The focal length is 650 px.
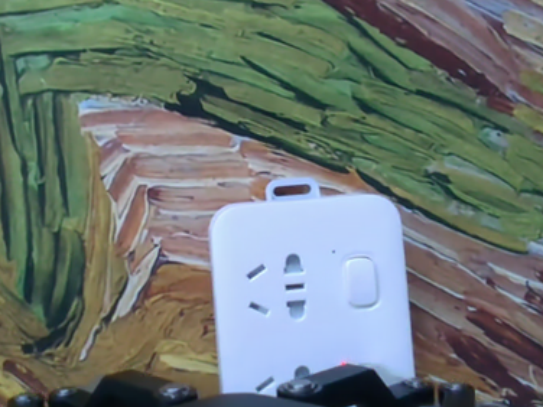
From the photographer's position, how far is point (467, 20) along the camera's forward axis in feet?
0.913

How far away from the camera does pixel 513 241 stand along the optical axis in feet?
0.930

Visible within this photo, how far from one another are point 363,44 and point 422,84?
0.100 ft

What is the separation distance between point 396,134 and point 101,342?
0.149m

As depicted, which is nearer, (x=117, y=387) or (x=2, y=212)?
(x=117, y=387)

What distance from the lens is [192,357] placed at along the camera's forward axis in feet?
0.874

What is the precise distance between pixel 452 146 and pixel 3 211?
187 mm

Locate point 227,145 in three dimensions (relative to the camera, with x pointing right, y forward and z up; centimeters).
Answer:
(-1.8, 26.7, 2.4)

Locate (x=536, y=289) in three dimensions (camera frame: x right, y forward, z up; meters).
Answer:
(0.113, 0.285, -0.037)

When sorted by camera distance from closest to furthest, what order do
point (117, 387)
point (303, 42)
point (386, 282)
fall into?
1. point (117, 387)
2. point (386, 282)
3. point (303, 42)

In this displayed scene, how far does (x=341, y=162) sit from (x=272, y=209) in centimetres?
4.8

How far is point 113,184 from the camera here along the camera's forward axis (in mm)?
262

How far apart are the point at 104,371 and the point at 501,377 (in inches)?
6.55

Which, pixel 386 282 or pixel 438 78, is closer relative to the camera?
pixel 386 282

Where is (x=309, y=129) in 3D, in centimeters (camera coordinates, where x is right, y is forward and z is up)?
(1.6, 27.2, 3.1)

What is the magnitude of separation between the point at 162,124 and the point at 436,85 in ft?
0.382

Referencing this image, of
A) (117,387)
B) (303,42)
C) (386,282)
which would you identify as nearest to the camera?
(117,387)

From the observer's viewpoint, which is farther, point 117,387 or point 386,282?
point 386,282

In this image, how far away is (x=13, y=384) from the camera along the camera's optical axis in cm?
25.8

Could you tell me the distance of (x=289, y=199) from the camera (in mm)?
243

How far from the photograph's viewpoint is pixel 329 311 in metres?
0.243

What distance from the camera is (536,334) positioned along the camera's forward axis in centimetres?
28.5

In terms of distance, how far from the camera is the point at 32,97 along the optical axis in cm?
25.7
